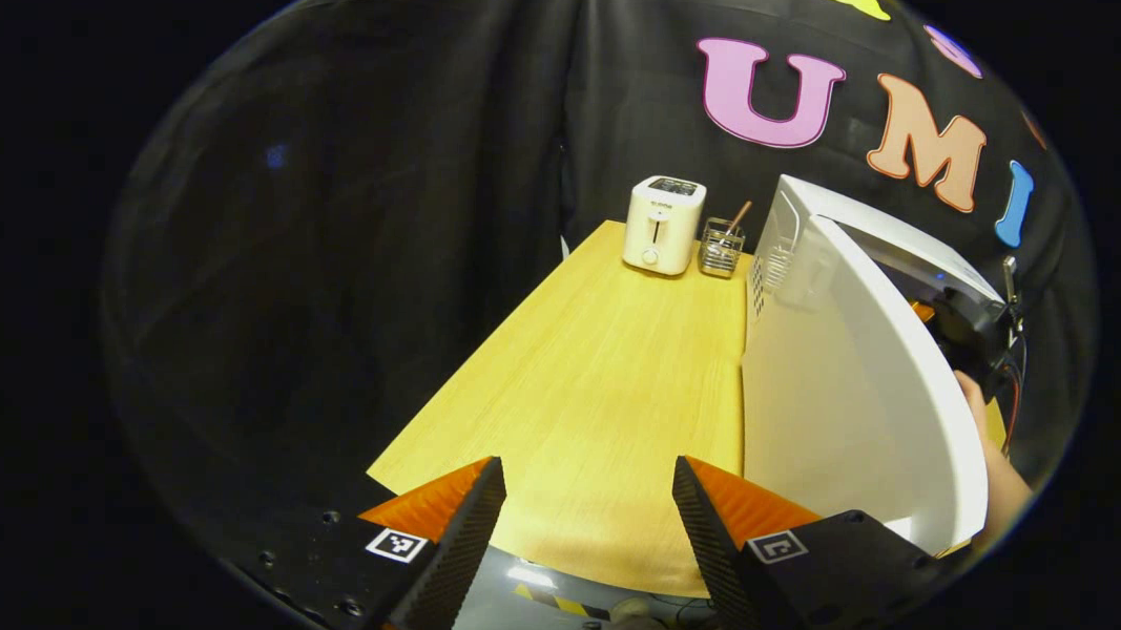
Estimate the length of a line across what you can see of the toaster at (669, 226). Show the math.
Real span ≈ 12.6 cm
Edge pixels: (626, 216), (696, 233)
Span in the image = √((696 - 626)² + (233 - 216)²) = 72 px
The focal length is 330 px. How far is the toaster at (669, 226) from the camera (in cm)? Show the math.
Depth = focal length × real span / span in the image = 330 × 12.6 / 72 = 57.8 cm
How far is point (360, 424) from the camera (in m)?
0.44
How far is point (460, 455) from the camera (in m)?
0.28
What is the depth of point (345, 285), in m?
0.36
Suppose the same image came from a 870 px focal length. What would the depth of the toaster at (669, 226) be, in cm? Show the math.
Depth = focal length × real span / span in the image = 870 × 12.6 / 72 = 152.2 cm
